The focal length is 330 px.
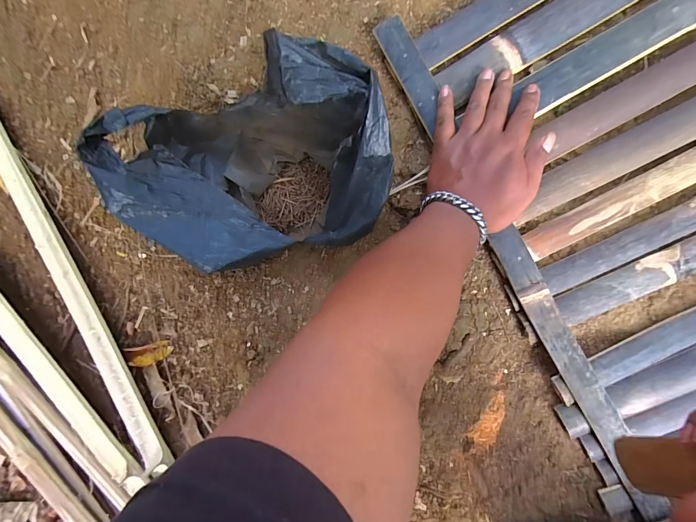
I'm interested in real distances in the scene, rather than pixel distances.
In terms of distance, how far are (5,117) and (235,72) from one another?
1.085 feet

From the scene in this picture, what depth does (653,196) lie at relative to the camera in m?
0.351

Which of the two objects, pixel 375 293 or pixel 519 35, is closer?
pixel 375 293

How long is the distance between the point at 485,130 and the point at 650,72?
0.661 feet

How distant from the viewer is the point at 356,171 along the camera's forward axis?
0.930ft

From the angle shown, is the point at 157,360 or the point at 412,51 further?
the point at 157,360

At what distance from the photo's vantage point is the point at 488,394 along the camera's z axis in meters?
0.408

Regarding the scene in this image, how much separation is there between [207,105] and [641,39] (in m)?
0.481

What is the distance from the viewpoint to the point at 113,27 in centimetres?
42.0

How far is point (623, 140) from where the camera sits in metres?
0.356

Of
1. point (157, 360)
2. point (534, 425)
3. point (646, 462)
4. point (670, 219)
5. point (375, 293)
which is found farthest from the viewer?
point (157, 360)

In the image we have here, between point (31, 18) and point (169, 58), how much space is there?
0.202 m

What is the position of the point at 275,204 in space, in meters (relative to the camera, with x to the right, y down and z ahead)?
(-0.087, -0.068, 0.397)

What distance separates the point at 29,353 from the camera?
1.497 ft

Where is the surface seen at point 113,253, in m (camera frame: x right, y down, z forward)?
(-0.324, -0.011, 0.456)

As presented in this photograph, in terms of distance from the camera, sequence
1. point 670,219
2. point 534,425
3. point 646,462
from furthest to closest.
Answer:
point 534,425 > point 670,219 > point 646,462

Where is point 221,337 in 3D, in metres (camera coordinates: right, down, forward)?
(-0.168, 0.101, 0.439)

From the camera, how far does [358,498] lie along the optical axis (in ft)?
0.394

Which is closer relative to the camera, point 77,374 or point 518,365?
point 518,365

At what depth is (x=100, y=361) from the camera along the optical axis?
44.2cm

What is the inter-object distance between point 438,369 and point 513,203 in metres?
0.216

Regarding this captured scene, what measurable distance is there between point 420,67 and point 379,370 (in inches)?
13.46

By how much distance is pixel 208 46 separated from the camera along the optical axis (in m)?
0.398
